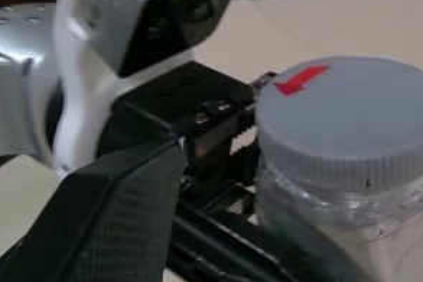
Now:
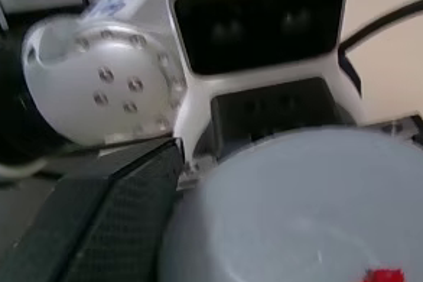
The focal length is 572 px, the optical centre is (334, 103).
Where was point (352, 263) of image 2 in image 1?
moved
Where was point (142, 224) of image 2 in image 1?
on the gripper
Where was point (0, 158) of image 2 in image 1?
out of view
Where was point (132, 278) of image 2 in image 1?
on the gripper
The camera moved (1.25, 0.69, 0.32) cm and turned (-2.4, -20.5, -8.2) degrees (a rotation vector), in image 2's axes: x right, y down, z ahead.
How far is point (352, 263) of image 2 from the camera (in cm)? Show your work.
In image 1: it moved, so can't triangulate
Estimated depth: about 7.7 cm
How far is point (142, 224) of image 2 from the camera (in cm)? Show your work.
In image 1: it moves with the camera, so can't triangulate
Estimated depth: about 7.9 cm
